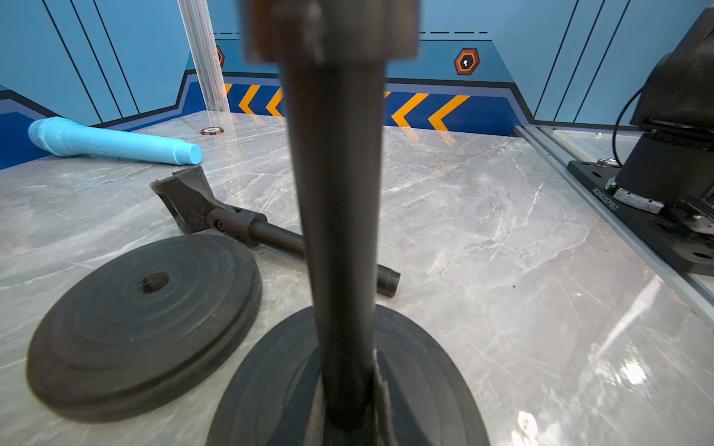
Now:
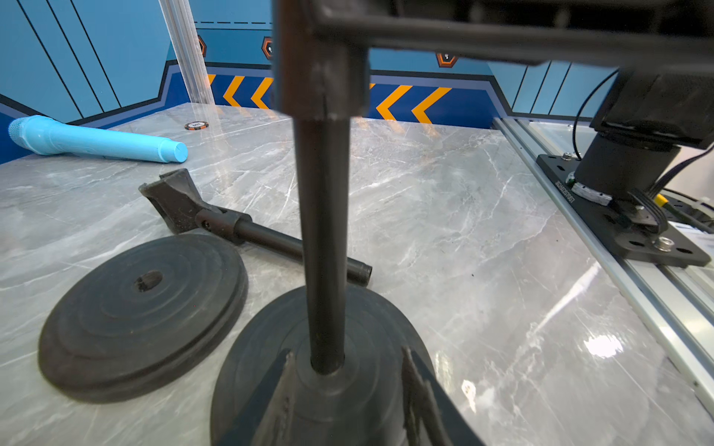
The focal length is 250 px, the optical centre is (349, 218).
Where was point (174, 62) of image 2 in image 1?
[192, 72]
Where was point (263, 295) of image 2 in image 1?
[279, 303]
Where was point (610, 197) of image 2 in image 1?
[662, 204]
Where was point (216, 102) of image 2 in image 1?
[232, 110]
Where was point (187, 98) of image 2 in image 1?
[204, 106]
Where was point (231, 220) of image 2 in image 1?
[245, 220]
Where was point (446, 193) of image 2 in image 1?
[473, 198]
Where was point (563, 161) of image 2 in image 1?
[598, 167]
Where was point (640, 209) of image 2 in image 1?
[698, 218]
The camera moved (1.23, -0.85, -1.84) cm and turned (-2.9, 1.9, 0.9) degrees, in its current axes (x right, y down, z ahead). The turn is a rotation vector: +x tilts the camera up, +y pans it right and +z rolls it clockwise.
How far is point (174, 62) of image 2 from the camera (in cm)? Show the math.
Same point in image 1: (192, 72)
Lens distortion: small, but non-square pixels can throw off triangulation
Depth ≈ 61.3 cm
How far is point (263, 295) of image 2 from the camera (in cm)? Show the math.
Same point in image 1: (279, 303)
Lens distortion: small
Without the rotation = (279, 303) rotated by (2.9, -1.9, -0.9) degrees = (272, 291)
Disparity in x = 272 - 263 = 9 px, too small to triangulate
Depth ≈ 18.3 cm
